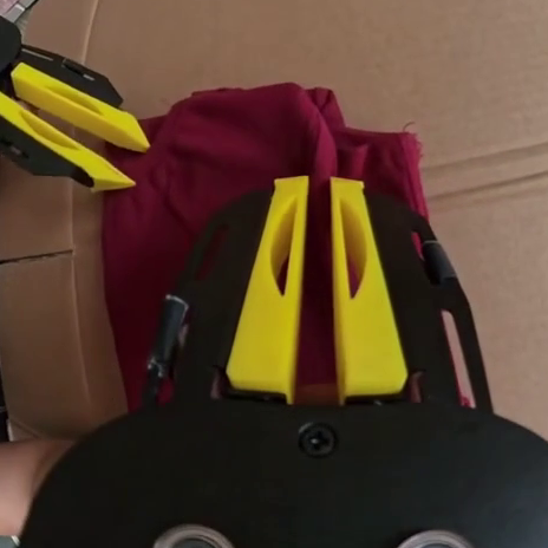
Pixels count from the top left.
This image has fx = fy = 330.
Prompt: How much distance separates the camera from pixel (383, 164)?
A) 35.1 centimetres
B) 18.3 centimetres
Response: B

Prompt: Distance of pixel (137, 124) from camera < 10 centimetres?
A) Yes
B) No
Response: B

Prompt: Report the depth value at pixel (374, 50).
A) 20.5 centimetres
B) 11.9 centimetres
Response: A

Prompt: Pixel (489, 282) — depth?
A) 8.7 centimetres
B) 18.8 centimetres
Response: B

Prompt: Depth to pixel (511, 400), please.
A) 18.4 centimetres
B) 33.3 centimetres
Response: A

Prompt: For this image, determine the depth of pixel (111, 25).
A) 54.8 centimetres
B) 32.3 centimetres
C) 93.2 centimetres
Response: B

